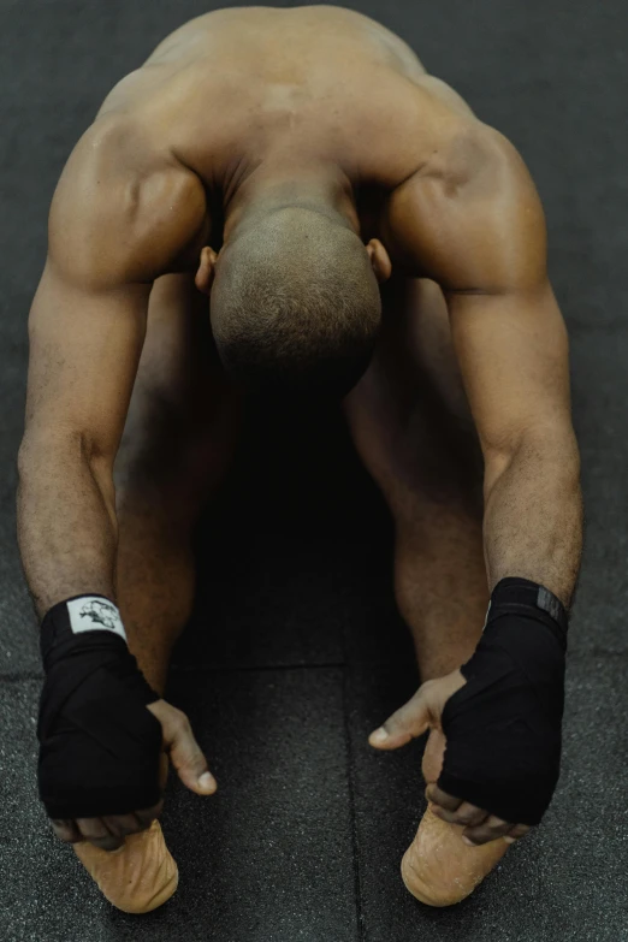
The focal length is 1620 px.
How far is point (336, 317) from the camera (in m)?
1.215
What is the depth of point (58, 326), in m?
1.319
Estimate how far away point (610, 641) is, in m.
1.467
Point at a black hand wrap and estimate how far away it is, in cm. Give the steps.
Location: (509, 706)
Edge pixels: (495, 812), (528, 581)
Apparent span = sqrt((528 - 495)^2 + (812 - 581)^2) = 233 px
Real span ≈ 17.0 cm
Depth = focal length * real span / apparent span = 1620 * 17.0 / 233 = 118.2 cm
